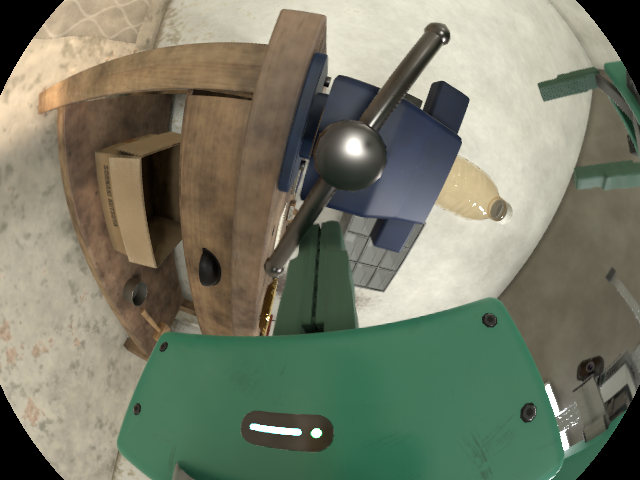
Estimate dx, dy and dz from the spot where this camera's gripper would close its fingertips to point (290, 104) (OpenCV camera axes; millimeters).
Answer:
(-33, -126, 38)

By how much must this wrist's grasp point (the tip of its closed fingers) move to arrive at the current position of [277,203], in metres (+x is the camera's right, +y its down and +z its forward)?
(-0.062, -0.039, 0.141)

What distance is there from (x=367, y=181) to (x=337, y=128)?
2.4cm

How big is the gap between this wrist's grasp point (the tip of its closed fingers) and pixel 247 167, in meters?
0.13

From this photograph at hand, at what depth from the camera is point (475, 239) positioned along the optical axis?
980mm

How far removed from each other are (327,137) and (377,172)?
0.078ft

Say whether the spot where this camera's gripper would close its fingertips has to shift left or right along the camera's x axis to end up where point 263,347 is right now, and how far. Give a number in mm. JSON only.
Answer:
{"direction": "left", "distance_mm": 18}

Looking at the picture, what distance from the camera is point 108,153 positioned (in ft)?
1.11

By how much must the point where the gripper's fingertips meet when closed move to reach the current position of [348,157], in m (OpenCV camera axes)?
(0.007, -0.020, -0.070)

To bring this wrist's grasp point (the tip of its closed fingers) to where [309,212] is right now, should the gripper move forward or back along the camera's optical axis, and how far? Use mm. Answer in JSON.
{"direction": "back", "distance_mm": 49}

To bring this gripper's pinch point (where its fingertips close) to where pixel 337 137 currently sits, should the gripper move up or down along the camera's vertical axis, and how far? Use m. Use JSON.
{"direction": "up", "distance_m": 0.026}

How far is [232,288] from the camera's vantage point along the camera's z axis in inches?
12.92

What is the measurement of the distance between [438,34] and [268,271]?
147 millimetres

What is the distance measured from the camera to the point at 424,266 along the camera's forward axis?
108.7 cm

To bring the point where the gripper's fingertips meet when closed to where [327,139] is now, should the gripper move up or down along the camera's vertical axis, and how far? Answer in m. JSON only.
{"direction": "up", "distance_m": 0.026}

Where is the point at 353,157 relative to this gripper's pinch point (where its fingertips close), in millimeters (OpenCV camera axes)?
(9, -20, -70)

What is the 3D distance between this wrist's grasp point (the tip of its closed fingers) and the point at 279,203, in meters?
0.18

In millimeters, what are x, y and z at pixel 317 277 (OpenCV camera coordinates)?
(-1, 16, 91)

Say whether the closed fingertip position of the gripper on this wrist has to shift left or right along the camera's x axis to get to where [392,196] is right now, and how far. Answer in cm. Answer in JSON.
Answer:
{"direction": "right", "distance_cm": 4.1}

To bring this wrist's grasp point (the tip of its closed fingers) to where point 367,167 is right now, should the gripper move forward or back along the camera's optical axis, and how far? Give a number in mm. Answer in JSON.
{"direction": "back", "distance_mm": 68}
